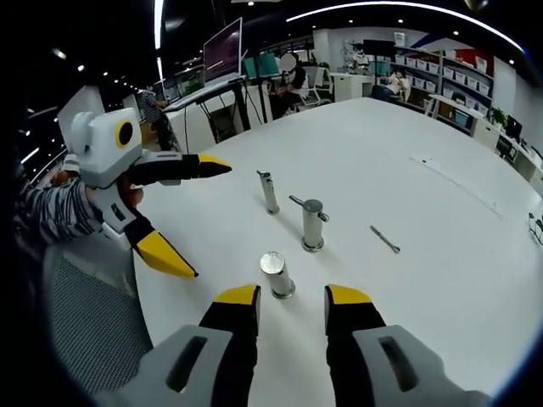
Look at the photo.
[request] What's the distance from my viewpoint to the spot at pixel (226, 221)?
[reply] 259 mm
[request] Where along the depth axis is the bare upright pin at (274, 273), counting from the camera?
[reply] 126 mm
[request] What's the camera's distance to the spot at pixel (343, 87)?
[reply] 2633 mm
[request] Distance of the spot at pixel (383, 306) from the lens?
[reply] 143 mm
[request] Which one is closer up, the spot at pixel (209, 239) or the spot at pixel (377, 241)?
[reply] The spot at pixel (377, 241)
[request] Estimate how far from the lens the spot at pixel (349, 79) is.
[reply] 2450 mm
